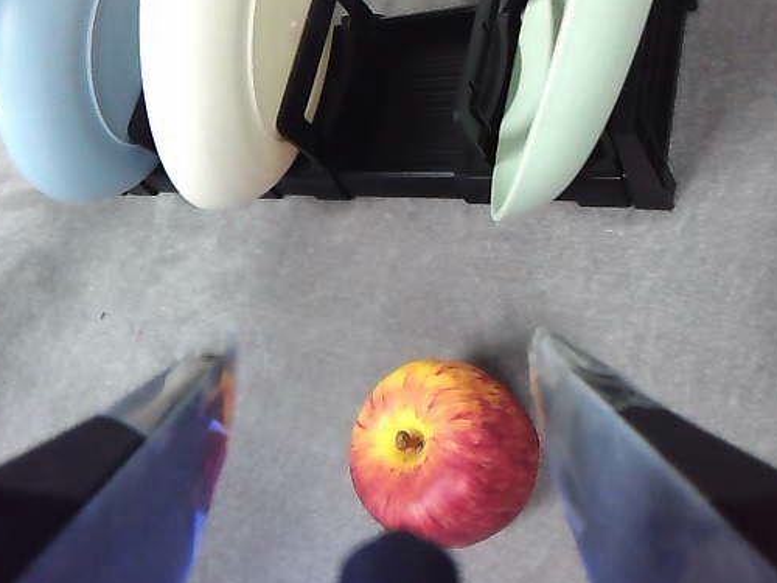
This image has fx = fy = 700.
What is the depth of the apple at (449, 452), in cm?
27.3
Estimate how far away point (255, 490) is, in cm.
36.8
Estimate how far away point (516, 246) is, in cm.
34.6
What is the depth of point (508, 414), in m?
0.275
